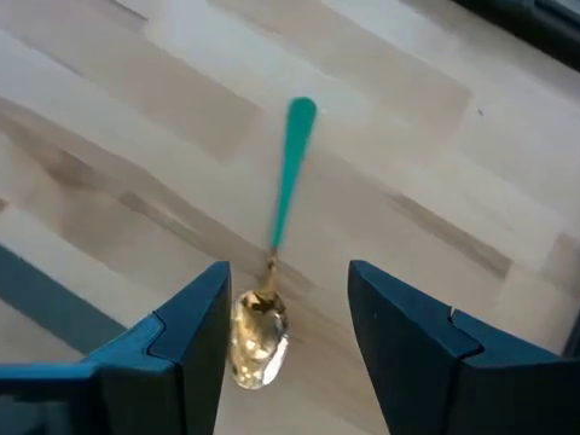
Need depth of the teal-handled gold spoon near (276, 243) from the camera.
approximately 23.1 cm
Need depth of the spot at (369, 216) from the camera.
approximately 24.0 cm
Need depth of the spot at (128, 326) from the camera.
approximately 21.3 cm
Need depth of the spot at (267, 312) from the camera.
approximately 21.7 cm
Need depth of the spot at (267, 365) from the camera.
approximately 21.5 cm
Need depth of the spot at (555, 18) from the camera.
approximately 26.1 cm
